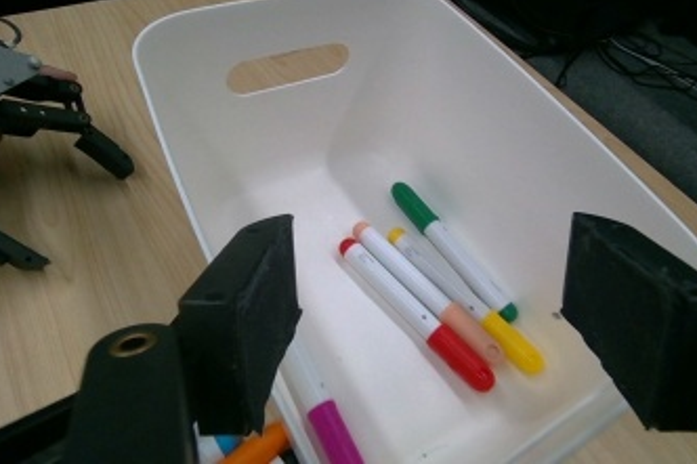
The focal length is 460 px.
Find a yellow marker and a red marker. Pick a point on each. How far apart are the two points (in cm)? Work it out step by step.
Yellow marker: pixel (521, 351), depth: about 28.7 cm
Red marker: pixel (446, 343), depth: about 28.3 cm
Gap across the image: about 4.9 cm
Depth gap = 28.7 - 28.3 = 0.4 cm
Distance = sqrt(gap across the image^2 + depth gap^2) = sqrt(4.9^2 + 0.4^2) = 4.9 cm
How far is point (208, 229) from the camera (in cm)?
31.0
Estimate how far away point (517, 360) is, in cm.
28.7
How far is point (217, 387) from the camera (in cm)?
6.7
